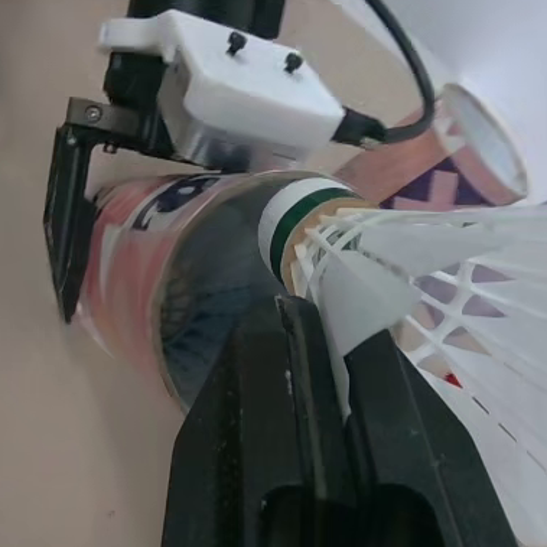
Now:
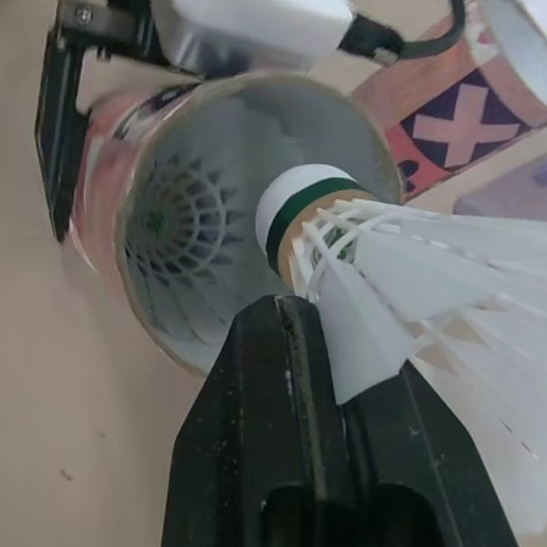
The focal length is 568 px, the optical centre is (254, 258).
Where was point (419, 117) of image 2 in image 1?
[397, 199]
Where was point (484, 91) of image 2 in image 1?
[455, 176]
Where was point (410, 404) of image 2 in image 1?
on the gripper
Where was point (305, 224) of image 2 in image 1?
moved
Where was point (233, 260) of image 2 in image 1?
hidden
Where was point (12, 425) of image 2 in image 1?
[22, 505]
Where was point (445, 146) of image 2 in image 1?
hidden
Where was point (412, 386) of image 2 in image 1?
on the gripper
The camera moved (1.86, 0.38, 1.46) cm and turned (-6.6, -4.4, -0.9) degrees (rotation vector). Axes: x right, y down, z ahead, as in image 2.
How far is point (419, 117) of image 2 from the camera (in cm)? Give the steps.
Same point in image 1: (397, 199)
Lens distortion: small
Corrected for the turn = (397, 199) rotated by (6.6, 4.4, 0.9) degrees = (449, 132)
Parallax in x = 449 - 419 = 30 px
Pixels from centre = 449 - 254 = 195 px
Depth = (focal length * move right - pixels from centre * move ahead) / parallax = (568 * 1.86 - 195 * 1.46) / 30 = (1056.48 - 284.7) / 30 = 771.78 / 30 = 25.7 cm
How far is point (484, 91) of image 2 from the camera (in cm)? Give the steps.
Same point in image 1: (455, 176)
Lens distortion: small
Corrected for the turn = (455, 176) rotated by (6.6, 4.4, 0.9) degrees = (513, 108)
Parallax in x = 513 - 484 = 29 px
Pixels from centre = 513 - 254 = 259 px
Depth = (focal length * move right - pixels from centre * move ahead) / parallax = (568 * 1.86 - 259 * 1.46) / 29 = (1056.48 - 378.14) / 29 = 678.34 / 29 = 23.4 cm
